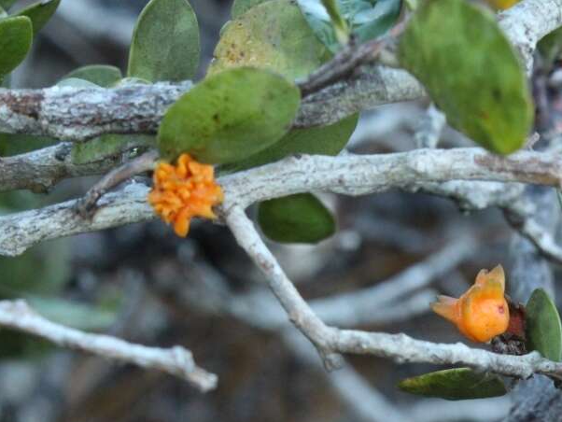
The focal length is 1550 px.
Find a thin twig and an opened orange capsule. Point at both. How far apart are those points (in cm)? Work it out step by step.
Thin twig: pixel (116, 180), depth ≈ 29.8 cm
Opened orange capsule: pixel (185, 191), depth ≈ 29.7 cm
Gap in the image plane ≈ 1.4 cm
Depth gap = 29.8 - 29.7 = 0.1 cm
Distance = √(gap in the image plane² + depth gap²) = √(1.4² + 0.1²) = 1.4 cm
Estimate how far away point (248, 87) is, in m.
0.28
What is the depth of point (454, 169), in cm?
29.6
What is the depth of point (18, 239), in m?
0.32
